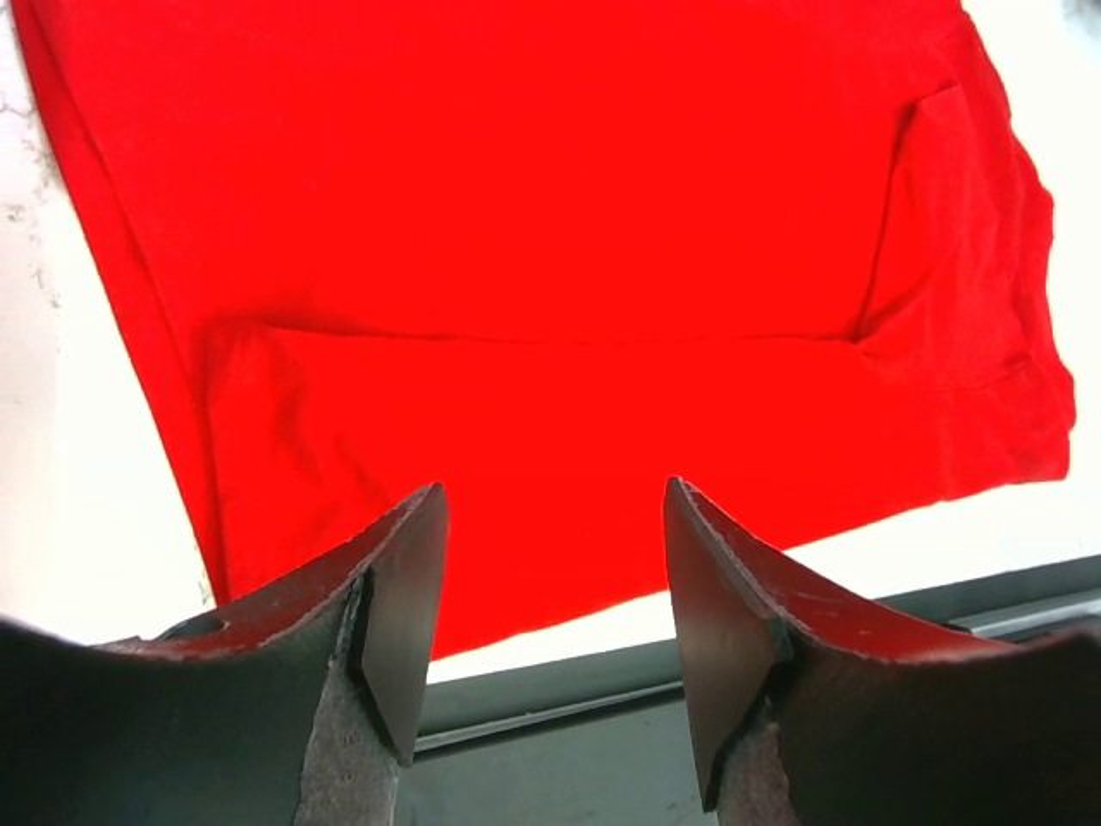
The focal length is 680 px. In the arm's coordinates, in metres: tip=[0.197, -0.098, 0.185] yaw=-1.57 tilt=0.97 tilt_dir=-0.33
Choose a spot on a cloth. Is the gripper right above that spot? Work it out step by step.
Cloth: pixel (544, 258)
Going straight down, the gripper lands at: (390, 462)
Offset right in the picture ≈ 0.075 m
Offset up in the picture ≈ 0.101 m
Picture right, in the arm's axes = (cos(yaw), sin(yaw)) = (cos(-1.57), sin(-1.57)) = (0.001, -1.000)
Picture up, in the arm's axes = (-sin(yaw), cos(yaw)) = (1.000, 0.001)
Move = offset right × picture right + offset up × picture up = 0.075 × (0.001, -1.000) + 0.101 × (1.000, 0.001) = (0.101, -0.075) m
New position = tip + move = (0.197, -0.098) + (0.101, -0.075) = (0.298, -0.173) m
Distance to move = √(0.101² + (-0.075)²) = 0.126 m
Lined up (within 0.02 m)? 0.126 ≥ 0.02, so no
